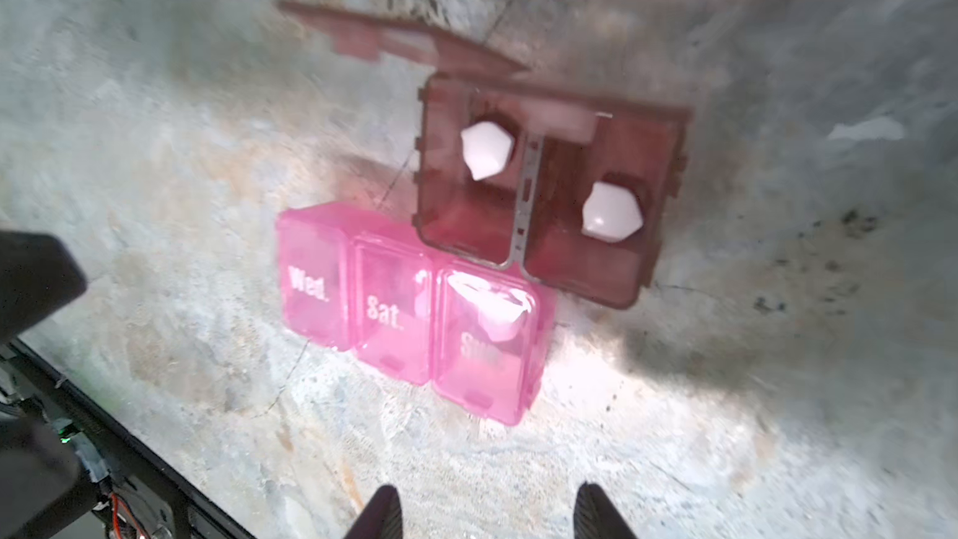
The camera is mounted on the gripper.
Relative to the gripper, the brown pillbox at pixel (542, 192) is on the right.
Relative to the gripper, the pink pillbox at pixel (408, 301) is on the left.
In the camera picture, the vertical way to aim at the pink pillbox at pixel (408, 301) is up.
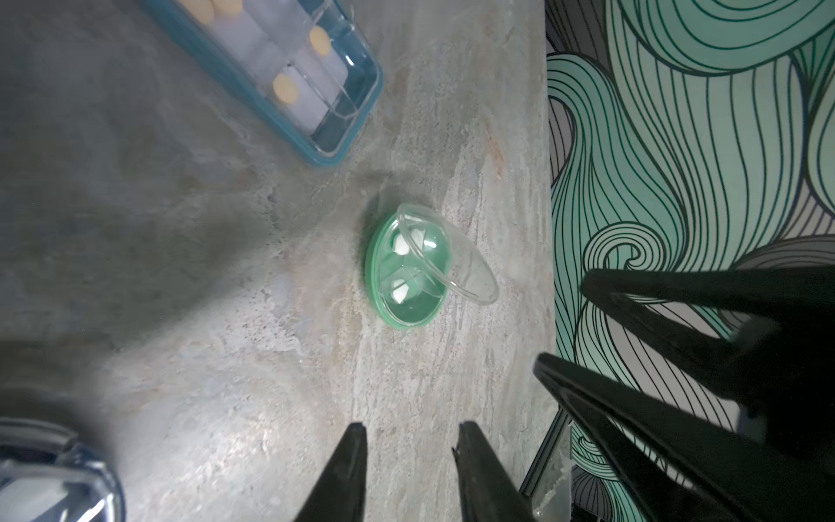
Relative to the gripper, the light-blue rectangular pillbox at pixel (289, 77) is on the left.
In the camera picture, the vertical way to aim at the light-blue rectangular pillbox at pixel (289, 77) is up.
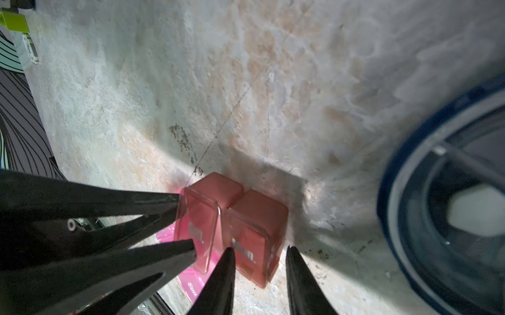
In the camera picture, the vertical way to aim at the brown two-cell pillbox at pixel (253, 218) is up.
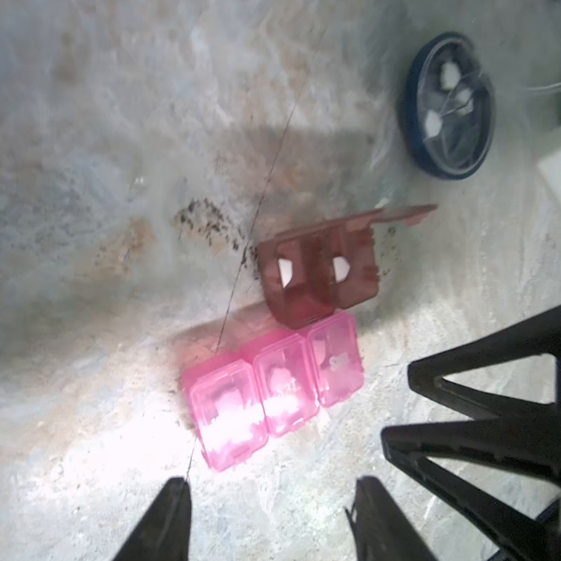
In the camera picture, the vertical way to aim at the dark-blue round pillbox is up.
